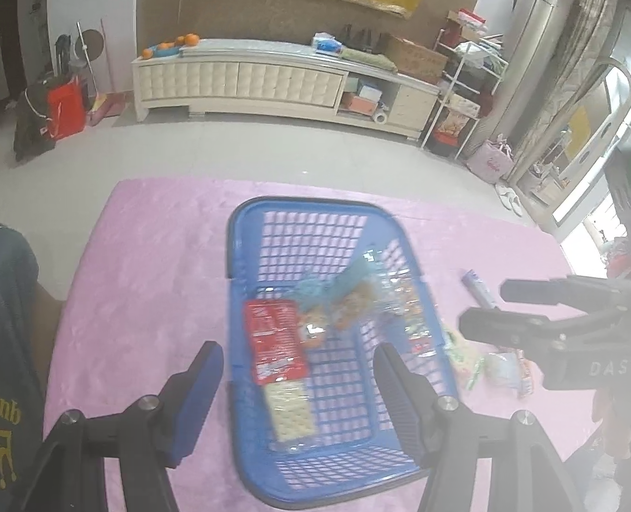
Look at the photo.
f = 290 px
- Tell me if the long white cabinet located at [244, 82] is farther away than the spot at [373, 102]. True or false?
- false
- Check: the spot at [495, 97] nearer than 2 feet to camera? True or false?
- false
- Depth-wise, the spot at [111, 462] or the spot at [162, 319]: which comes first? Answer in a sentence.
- Comparing the spot at [111, 462] with the spot at [162, 319], the nearer to the camera is the spot at [111, 462].
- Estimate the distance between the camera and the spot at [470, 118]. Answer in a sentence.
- The camera depth at the spot at [470, 118] is 4.6 feet.
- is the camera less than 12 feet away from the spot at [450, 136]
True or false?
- true
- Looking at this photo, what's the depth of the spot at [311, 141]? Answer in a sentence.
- The camera depth at the spot at [311, 141] is 4.3 feet.
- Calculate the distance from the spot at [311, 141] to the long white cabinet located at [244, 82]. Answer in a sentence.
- The distance of the spot at [311, 141] from the long white cabinet located at [244, 82] is about 1.5 feet.
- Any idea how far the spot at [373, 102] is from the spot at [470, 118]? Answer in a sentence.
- The distance separating the spot at [373, 102] and the spot at [470, 118] is roughly 2.0 feet.
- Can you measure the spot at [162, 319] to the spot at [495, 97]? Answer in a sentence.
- The real-world distance between the spot at [162, 319] and the spot at [495, 97] is approximately 6.3 feet.
